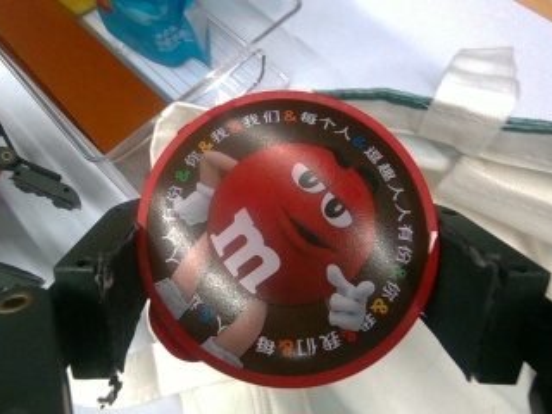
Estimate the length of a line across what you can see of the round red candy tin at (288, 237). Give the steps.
Physical span ≈ 6.6 cm
Edges: (288, 92), (288, 385)
Apparent span = 385 - 92 = 293 px
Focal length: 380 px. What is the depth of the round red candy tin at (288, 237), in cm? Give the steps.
Depth = focal length · physical span / apparent span = 380 · 6.6 / 293 = 8.6 cm
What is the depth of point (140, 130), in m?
0.195
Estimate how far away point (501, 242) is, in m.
0.076
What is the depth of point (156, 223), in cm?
8.7
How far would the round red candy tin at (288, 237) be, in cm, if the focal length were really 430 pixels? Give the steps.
Depth = focal length · physical span / apparent span = 430 · 6.6 / 293 = 9.7 cm
